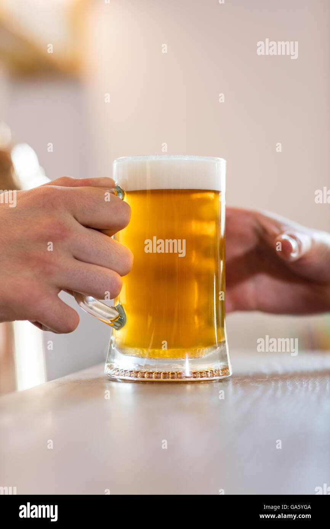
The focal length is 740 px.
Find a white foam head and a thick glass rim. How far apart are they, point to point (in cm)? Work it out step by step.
White foam head: at (170, 172), depth ≈ 49.9 cm
Thick glass rim: at (167, 157), depth ≈ 50.2 cm
Gap across the image ≈ 1.1 cm
Depth gap = 50.2 − 49.9 = 0.3 cm
Distance = √(gap across the image² + depth gap²) = √(1.1² + 0.3²) = 1.1 cm
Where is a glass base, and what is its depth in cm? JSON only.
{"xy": [169, 366], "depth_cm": 49.3}
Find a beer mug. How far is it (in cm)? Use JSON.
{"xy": [169, 272], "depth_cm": 49.8}
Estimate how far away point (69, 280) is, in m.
0.488
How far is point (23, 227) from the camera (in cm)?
49.1
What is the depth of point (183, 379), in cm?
49.3
